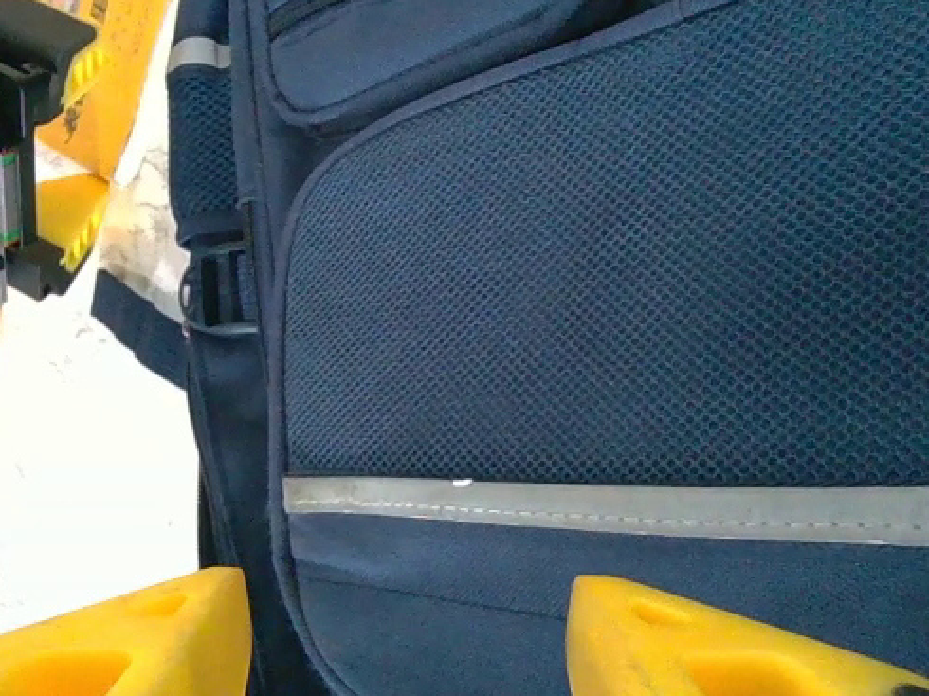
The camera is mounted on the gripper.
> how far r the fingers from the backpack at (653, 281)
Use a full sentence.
Measured at the fingertips, my distance to the backpack at (653, 281) is 9.0 centimetres.
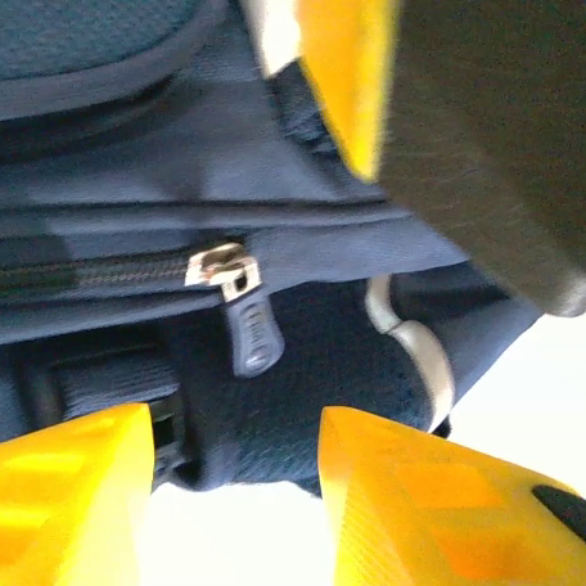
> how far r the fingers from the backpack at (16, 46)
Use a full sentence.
Measured at the fingertips, my distance to the backpack at (16, 46) is 7.6 centimetres.
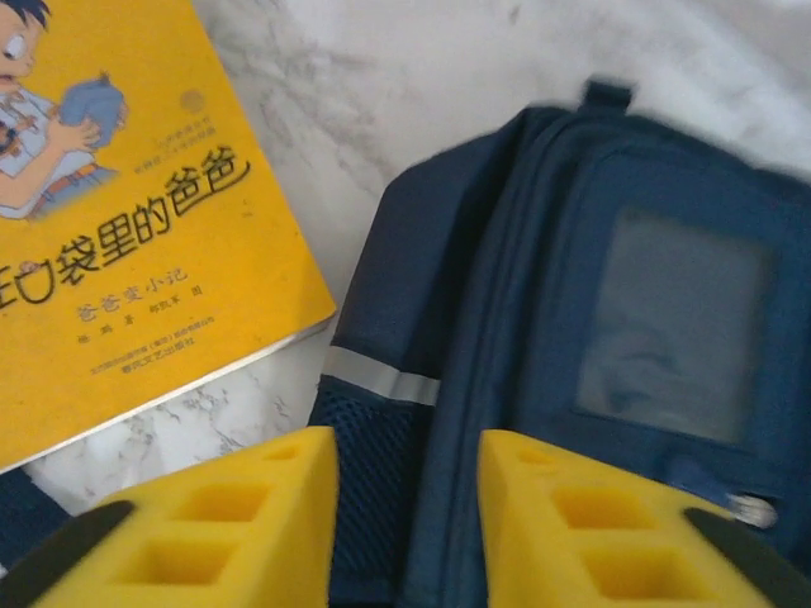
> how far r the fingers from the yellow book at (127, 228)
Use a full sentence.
Measured at the fingertips, my distance to the yellow book at (127, 228) is 15.5 centimetres.
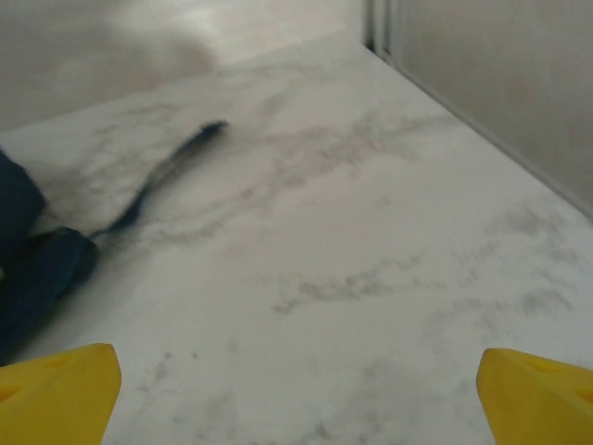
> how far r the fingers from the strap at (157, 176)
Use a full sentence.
Measured at the fingertips, my distance to the strap at (157, 176) is 26.2 centimetres.
